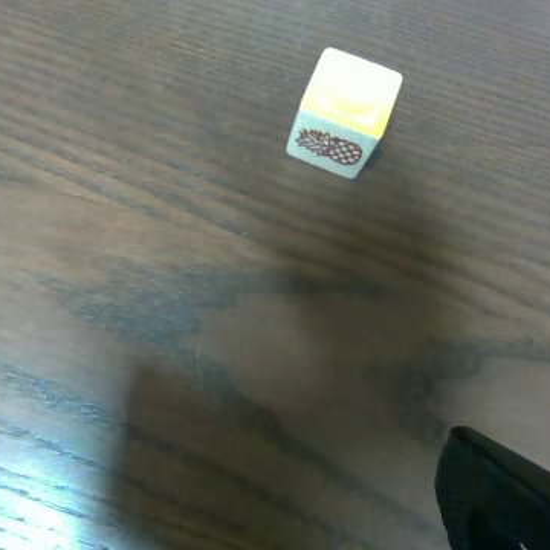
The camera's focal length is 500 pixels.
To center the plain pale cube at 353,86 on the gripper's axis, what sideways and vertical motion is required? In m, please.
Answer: Move the gripper 0.051 m right and 0.056 m up.
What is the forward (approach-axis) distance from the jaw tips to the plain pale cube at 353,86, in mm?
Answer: Still 111 mm.
